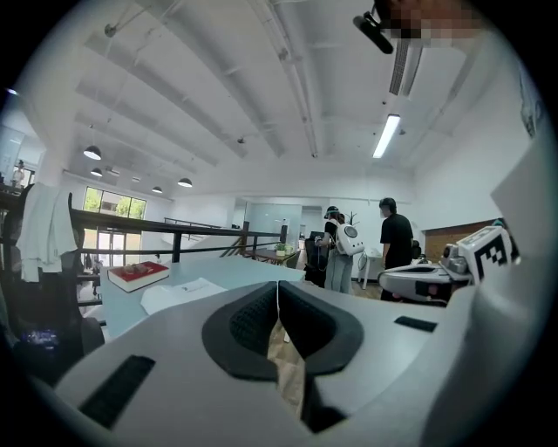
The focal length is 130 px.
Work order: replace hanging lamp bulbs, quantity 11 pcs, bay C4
So how far away from us is pixel (198, 120) in this picture (feet)? -> The camera is 8.9 feet from pixel (198, 120).
Length of the straight line joining the point @ (180, 292) and pixel (198, 120) (feet)? -> About 13.5 feet, straight-line.
between pixel (353, 115) and the point @ (180, 292) which is further from camera -> My answer is pixel (353, 115).
How far into the scene is pixel (398, 179), counting from the camera (feet)? -> It's about 9.8 feet away.
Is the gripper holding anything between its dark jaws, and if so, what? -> nothing
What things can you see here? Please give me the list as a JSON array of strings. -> ["gripper jaws", "table", "red book-like object", "white cloth", "people", "white backpack", "railing", "hanging lamps", "ceiling light", "windows"]
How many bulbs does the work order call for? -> 11 pcs
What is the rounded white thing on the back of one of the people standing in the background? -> a backpack
